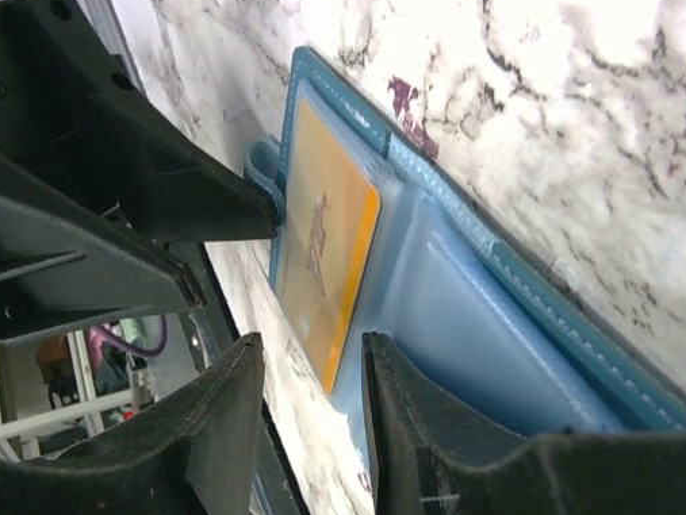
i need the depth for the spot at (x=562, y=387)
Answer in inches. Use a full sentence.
Along the camera's viewing axis, the spot at (x=562, y=387) is 3.6 in out.

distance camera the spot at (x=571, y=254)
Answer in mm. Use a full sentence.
The spot at (x=571, y=254) has a depth from the camera of 96 mm.

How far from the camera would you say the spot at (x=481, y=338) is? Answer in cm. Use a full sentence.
The camera is separated from the spot at (x=481, y=338) by 10.8 cm.

